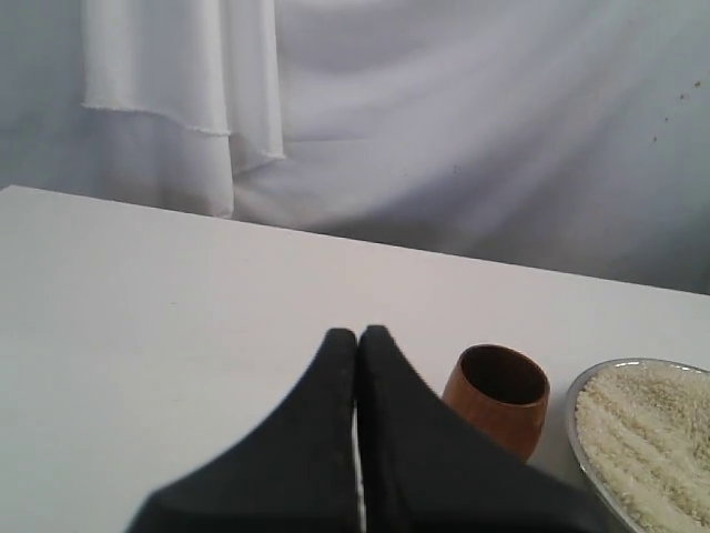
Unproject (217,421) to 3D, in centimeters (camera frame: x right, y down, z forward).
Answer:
(-10.6, 14.1, 43.2)

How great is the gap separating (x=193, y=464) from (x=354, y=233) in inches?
23.30

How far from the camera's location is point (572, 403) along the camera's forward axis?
0.442m

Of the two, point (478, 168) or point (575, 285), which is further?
point (478, 168)

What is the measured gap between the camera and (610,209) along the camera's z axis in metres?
0.893

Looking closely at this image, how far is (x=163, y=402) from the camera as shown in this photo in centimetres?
44.3

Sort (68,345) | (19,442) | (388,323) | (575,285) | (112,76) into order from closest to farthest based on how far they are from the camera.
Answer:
1. (19,442)
2. (68,345)
3. (388,323)
4. (575,285)
5. (112,76)

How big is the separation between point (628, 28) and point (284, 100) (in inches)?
20.24

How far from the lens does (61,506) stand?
0.355 metres

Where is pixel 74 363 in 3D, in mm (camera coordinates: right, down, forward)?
(-237, 103, 469)

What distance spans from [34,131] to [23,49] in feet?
0.421

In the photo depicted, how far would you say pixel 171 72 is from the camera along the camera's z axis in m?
0.802

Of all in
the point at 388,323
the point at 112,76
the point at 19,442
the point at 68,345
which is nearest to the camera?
the point at 19,442

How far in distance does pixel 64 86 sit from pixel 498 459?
3.046 ft

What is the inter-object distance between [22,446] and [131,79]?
0.583 m

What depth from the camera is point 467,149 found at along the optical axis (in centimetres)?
87.2

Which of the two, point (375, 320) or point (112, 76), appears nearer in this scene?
point (375, 320)

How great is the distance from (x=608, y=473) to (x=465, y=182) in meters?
0.571

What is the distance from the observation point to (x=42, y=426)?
1.340 ft

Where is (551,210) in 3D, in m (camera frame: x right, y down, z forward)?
(0.328, -0.052, 0.905)

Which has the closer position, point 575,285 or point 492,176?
point 575,285

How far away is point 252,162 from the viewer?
0.913 m

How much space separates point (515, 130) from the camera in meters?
0.855
